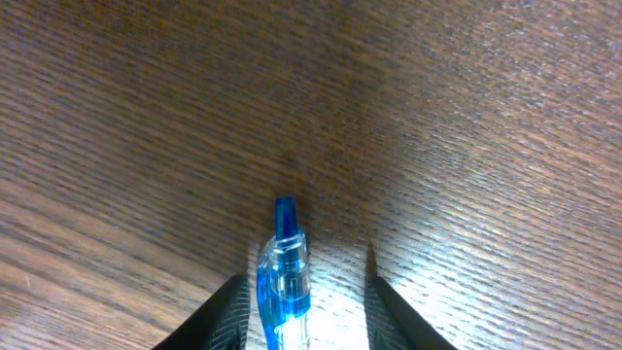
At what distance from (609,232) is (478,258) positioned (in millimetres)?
38

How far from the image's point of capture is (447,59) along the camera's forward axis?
0.276ft

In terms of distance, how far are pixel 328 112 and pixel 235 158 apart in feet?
0.10

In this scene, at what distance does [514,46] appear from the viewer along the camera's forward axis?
0.270 ft

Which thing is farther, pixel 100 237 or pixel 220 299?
pixel 100 237

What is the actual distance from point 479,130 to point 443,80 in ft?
0.06

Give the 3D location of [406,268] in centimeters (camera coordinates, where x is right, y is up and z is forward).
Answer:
(3.0, -2.9, 9.7)

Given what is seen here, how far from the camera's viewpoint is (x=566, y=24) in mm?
81

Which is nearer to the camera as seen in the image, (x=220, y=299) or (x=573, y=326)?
(x=220, y=299)

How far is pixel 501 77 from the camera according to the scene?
8.4 cm

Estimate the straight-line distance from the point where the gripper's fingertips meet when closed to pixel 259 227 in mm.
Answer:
24

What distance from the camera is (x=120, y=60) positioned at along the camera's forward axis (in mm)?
88

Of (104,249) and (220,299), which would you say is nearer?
(220,299)

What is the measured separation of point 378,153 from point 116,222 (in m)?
0.08

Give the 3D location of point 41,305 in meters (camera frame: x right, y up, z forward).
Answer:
(-0.090, -0.045, 0.105)

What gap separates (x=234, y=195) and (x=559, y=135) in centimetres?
9.3

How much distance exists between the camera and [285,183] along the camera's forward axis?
0.304 ft

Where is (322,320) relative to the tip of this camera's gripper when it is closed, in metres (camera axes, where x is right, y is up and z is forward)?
(0.005, -0.013, 0.007)

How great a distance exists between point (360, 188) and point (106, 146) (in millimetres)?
76

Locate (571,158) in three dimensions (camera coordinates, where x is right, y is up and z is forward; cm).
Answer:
(7.4, 0.4, 8.8)

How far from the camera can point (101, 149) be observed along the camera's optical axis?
0.09 meters

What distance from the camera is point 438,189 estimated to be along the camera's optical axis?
9.1 centimetres

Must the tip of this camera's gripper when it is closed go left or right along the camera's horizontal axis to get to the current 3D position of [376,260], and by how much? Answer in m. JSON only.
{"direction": "right", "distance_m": 0.021}

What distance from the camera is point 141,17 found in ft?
0.28
